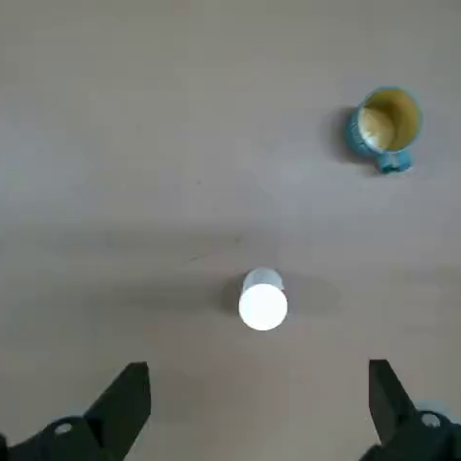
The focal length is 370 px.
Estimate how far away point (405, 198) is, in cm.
55.8
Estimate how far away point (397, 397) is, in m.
0.111
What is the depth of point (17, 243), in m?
0.535
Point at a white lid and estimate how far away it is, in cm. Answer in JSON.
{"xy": [263, 303], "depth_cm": 42.8}
